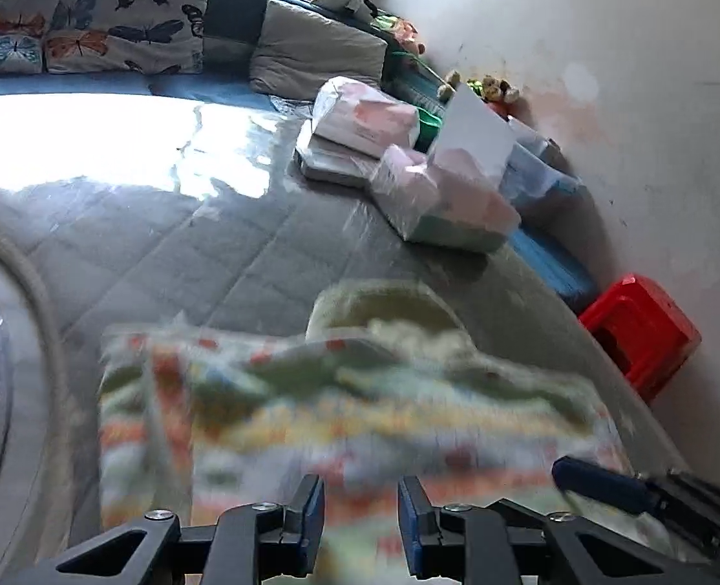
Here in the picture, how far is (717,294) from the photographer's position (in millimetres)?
1301

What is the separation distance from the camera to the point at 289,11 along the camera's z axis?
5.625 ft

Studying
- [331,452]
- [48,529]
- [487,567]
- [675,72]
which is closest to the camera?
[487,567]

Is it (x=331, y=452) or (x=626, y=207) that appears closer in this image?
(x=331, y=452)

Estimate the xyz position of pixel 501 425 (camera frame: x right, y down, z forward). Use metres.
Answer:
(0.076, 0.069, 0.243)

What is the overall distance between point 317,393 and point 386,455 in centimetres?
4.0

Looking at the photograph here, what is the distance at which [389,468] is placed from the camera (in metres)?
0.19

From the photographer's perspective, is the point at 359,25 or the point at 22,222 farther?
the point at 359,25

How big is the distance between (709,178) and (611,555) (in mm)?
1751

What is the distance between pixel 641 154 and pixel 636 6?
0.66m

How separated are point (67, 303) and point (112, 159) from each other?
164mm

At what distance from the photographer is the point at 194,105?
0.47 meters

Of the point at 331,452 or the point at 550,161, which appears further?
the point at 550,161

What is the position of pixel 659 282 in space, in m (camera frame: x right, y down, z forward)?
(1.050, -0.076, 1.468)

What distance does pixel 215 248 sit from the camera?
292mm

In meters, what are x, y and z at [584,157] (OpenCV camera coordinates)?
(0.858, -0.553, 1.684)

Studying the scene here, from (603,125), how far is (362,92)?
4.874 feet

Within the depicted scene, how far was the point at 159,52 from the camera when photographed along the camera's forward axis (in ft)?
4.81

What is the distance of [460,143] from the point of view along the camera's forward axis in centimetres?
43.0

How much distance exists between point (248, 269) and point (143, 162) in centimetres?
14.0

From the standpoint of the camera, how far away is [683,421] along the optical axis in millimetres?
1368

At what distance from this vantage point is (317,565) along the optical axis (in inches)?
5.69

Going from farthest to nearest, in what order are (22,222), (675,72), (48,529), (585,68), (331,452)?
(585,68)
(675,72)
(22,222)
(331,452)
(48,529)
